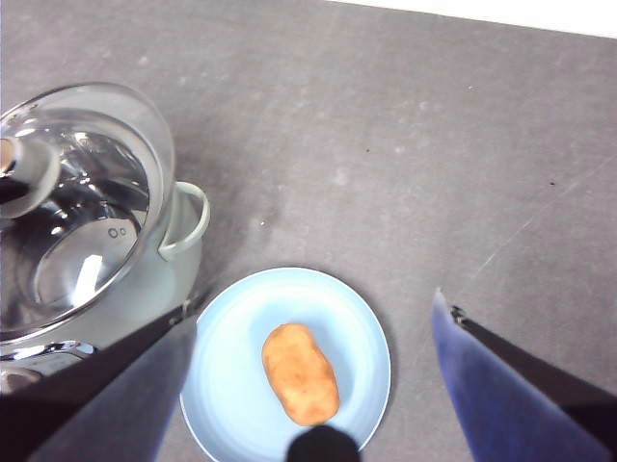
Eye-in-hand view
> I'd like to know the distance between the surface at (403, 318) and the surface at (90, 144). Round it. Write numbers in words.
thirty-six centimetres
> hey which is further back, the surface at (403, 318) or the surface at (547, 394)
the surface at (403, 318)
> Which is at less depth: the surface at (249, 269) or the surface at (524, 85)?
the surface at (249, 269)
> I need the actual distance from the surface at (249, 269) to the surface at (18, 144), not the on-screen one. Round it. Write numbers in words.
twenty-four centimetres
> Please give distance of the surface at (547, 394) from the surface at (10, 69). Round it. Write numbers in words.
eighty-two centimetres
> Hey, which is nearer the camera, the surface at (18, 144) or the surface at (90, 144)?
the surface at (18, 144)
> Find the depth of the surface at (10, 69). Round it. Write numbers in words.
sixty-six centimetres
